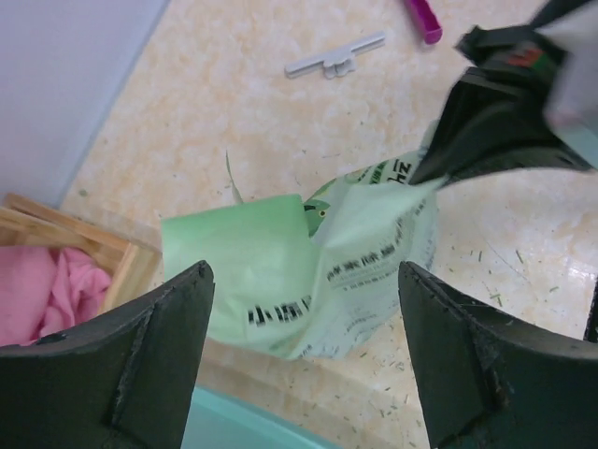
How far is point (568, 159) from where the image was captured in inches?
6.65

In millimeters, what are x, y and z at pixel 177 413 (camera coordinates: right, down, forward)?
(-38, 57, 109)

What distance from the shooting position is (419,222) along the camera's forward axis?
0.281m

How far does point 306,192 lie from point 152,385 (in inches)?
15.78

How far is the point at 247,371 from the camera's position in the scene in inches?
17.13

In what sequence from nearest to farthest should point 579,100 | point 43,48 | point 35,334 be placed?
1. point 579,100
2. point 35,334
3. point 43,48

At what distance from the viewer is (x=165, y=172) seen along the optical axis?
53.2cm

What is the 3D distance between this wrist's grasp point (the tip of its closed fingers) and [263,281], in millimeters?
86

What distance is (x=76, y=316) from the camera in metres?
0.446

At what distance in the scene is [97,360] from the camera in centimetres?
6.8

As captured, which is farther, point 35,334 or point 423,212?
point 35,334

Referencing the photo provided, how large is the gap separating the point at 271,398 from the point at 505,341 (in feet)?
1.315

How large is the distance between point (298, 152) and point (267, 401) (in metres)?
0.315

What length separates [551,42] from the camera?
0.484 ft

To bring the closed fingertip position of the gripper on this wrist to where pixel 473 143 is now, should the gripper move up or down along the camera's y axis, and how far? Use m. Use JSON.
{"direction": "up", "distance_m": 0.065}

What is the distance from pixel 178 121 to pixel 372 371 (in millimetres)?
442

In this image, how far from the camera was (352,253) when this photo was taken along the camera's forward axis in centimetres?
24.0

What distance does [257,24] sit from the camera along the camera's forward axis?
573mm

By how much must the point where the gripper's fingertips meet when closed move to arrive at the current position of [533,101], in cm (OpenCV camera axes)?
(9.9, -7.3, 0.7)

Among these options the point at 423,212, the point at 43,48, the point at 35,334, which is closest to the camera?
the point at 423,212

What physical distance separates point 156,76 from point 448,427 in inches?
24.90

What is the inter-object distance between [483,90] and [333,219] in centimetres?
11.7

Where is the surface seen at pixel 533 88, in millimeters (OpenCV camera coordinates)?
(98, -58, 154)

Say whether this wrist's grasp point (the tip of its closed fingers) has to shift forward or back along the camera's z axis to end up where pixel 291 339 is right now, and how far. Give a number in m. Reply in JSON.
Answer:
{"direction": "forward", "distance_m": 0.092}

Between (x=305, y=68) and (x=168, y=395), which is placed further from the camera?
(x=305, y=68)

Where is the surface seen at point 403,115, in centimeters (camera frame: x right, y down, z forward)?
(13.2, -14.6, 48.5)
